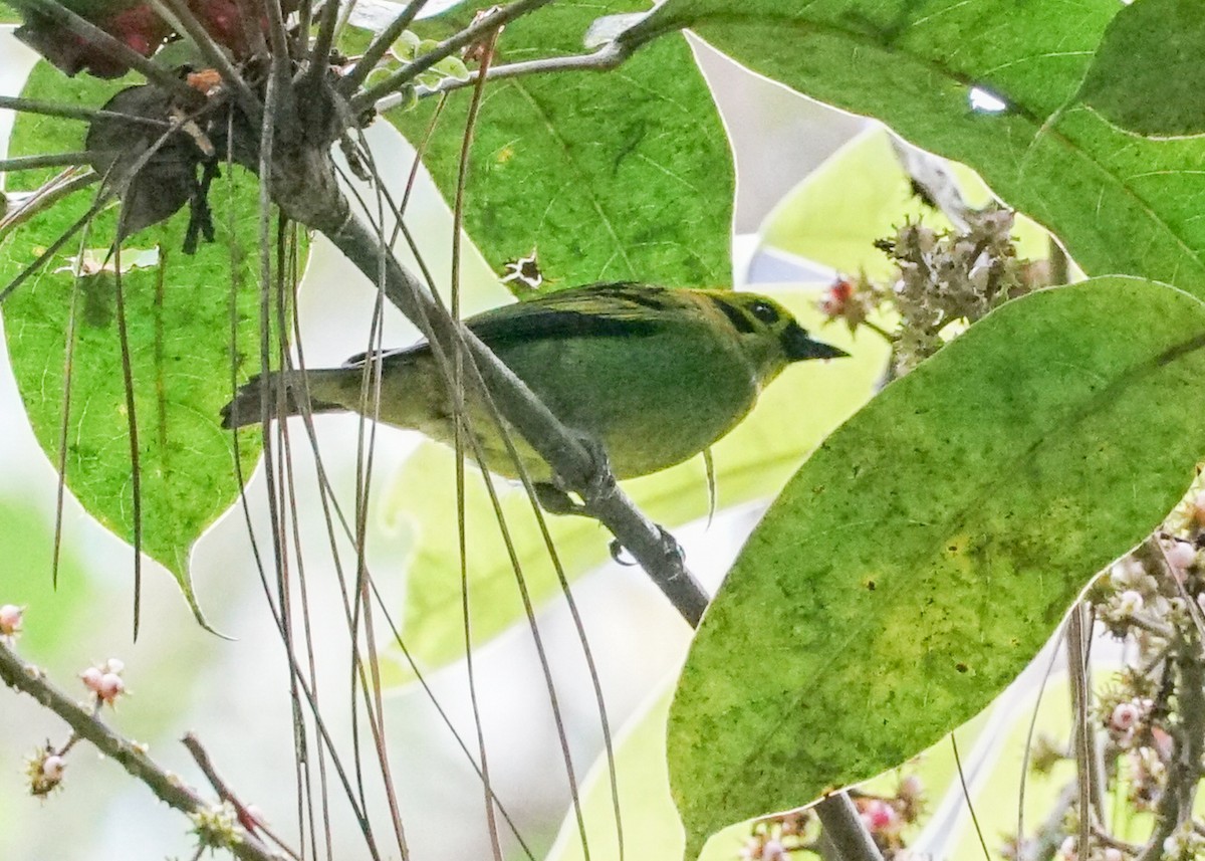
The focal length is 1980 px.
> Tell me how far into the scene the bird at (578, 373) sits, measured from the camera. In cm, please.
It's 46.4 cm away.
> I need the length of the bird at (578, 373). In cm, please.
It's about 14.6 cm long.
